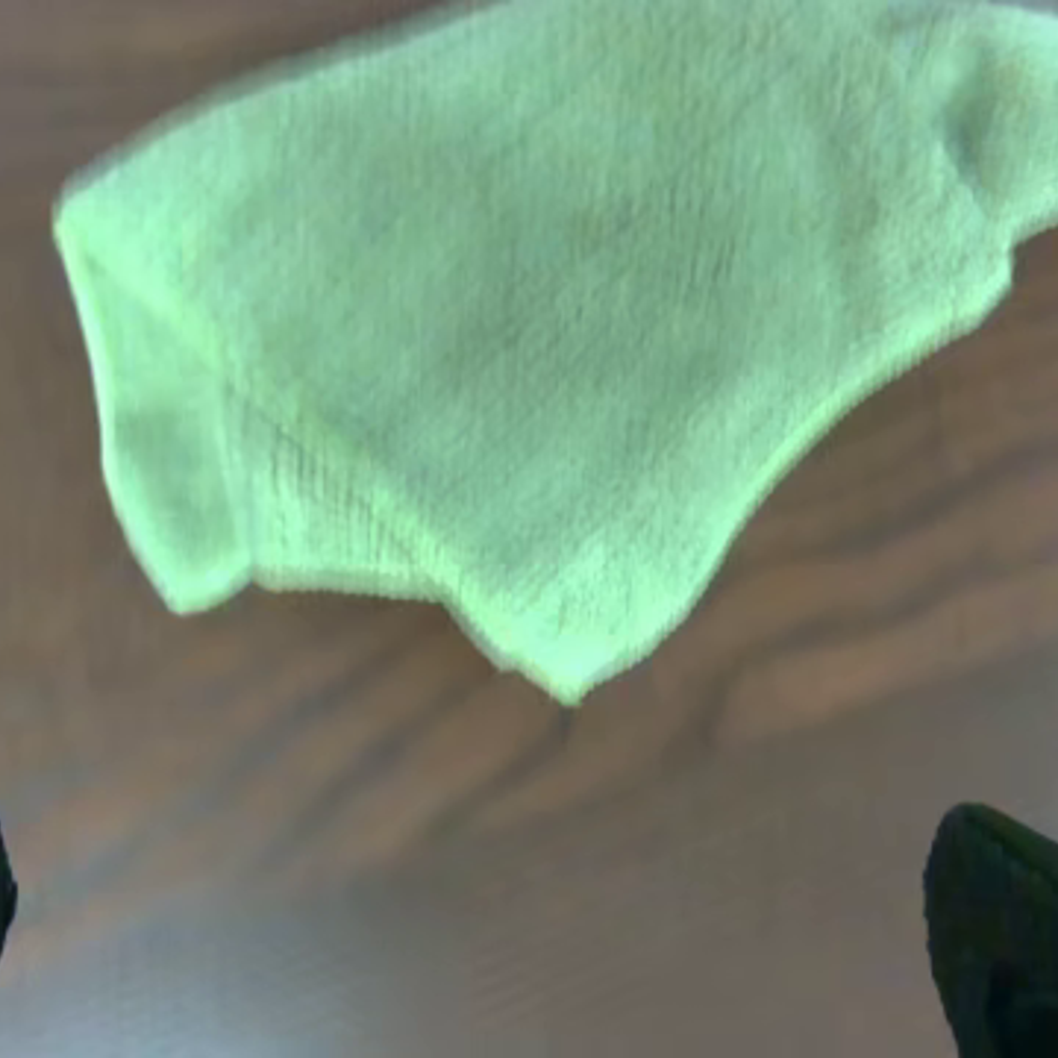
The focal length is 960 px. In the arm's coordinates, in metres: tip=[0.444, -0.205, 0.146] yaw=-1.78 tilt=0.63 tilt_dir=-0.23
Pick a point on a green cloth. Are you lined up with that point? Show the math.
Green cloth: pixel (512, 268)
Where the gripper would land if it went straight down: (450, 781)
Gap right in the picture ~ 0.012 m
Gap up in the picture ~ 0.115 m
Picture right, in the arm's axes = (cos(yaw), sin(yaw)) = (cos(-1.78), sin(-1.78)) = (-0.208, -0.978)
Picture up, in the arm's axes = (-sin(yaw), cos(yaw)) = (0.978, -0.208)
Move = gap right * picture right + gap up * picture up = 0.012 * (-0.208, -0.978) + 0.115 * (0.978, -0.208) = (0.110, -0.036) m
New position = tip + move = (0.444, -0.205) + (0.110, -0.036) = (0.554, -0.241) m
Distance to move = sqrt(0.110**2 + (-0.036)**2) = 0.116 m
Lined up (within 0.02 m)? 0.116 >= 0.02, so no
